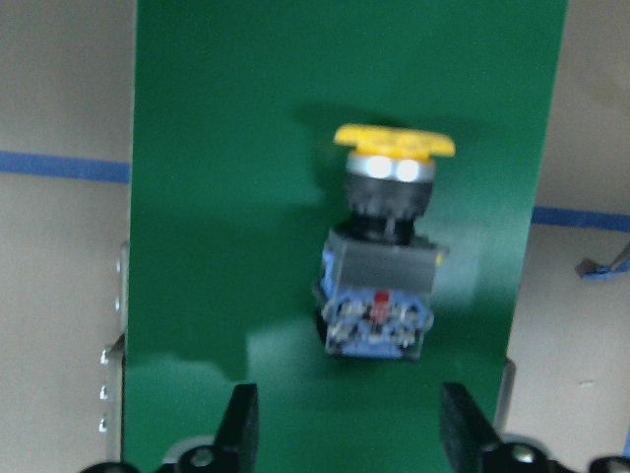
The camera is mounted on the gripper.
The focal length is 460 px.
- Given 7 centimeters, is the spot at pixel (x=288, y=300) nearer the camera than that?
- no
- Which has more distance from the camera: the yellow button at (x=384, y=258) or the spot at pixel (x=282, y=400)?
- the spot at pixel (x=282, y=400)
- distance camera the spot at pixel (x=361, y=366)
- 17.8 centimeters
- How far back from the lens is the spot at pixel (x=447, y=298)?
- 17.8 centimeters
